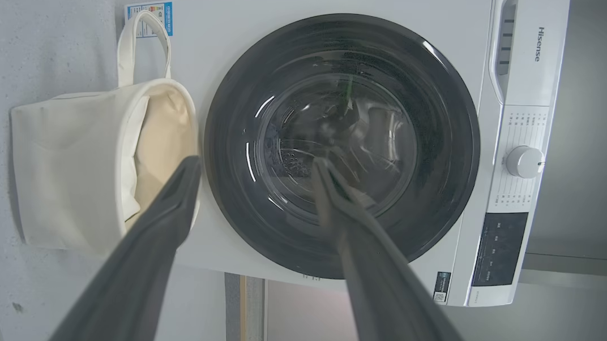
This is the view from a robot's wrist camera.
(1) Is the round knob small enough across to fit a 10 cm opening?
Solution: Yes.
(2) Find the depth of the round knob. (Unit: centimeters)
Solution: 44
